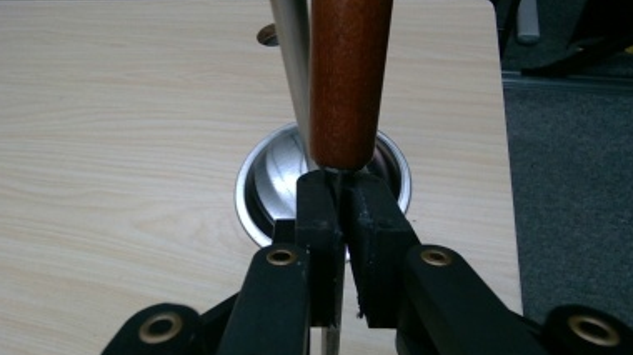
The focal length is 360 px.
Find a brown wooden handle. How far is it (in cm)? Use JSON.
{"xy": [352, 0], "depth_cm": 7.5}
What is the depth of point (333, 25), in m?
0.079
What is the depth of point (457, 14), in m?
0.408
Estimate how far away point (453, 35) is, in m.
0.389
